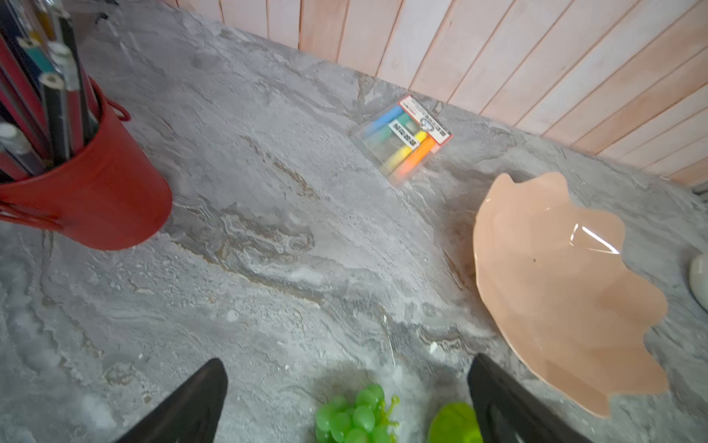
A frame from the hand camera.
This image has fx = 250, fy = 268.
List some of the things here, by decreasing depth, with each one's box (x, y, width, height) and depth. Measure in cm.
colored marker pack: [350, 95, 102, 89]; 35.2 cm
peach scalloped bowl: [473, 172, 195, 245]; 34.2 cm
green grape bunch: [315, 384, 85, 59]; 19.9 cm
red metal bucket: [0, 83, 172, 167]; 18.7 cm
pencil: [56, 9, 43, 133]; 15.2 cm
pencil: [39, 73, 32, 92]; 11.1 cm

